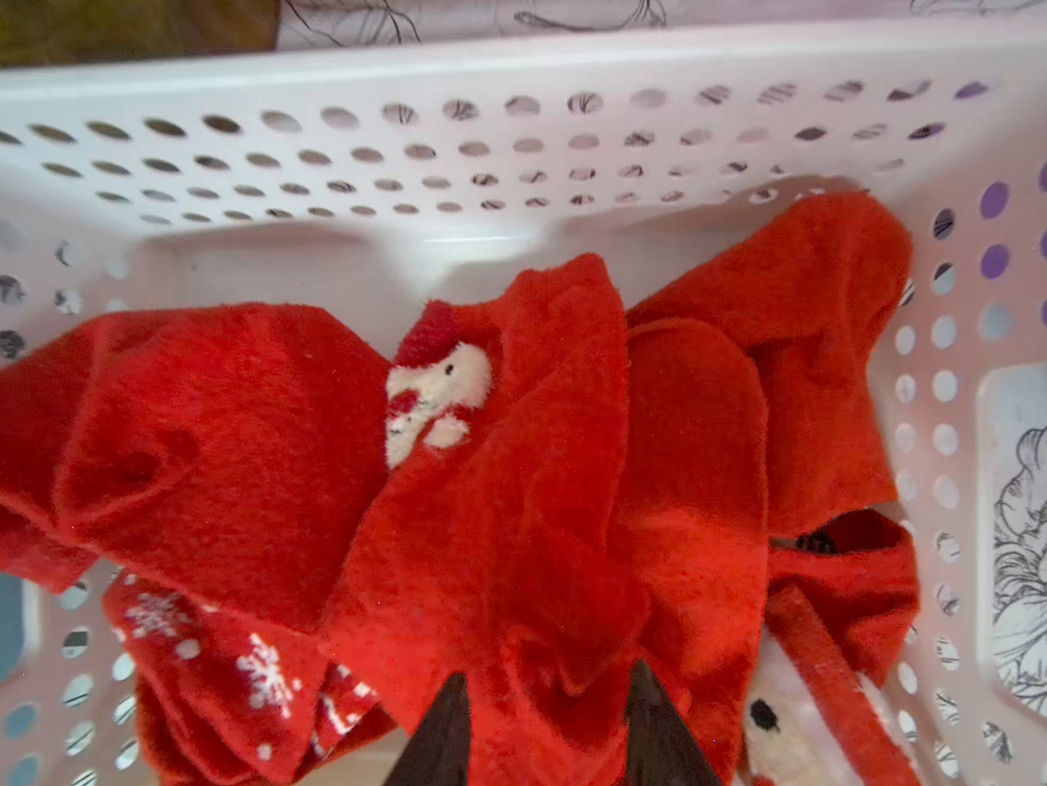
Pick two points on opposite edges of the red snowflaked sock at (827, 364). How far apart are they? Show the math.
Physical span ≈ 7.7 cm
Endpoints: (745, 241), (883, 446)
Apparent span = √((883 - 745)² + (446 - 241)²) = 247 px
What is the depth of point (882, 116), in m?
0.120
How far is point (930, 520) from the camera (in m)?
0.148
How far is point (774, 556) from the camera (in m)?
0.154
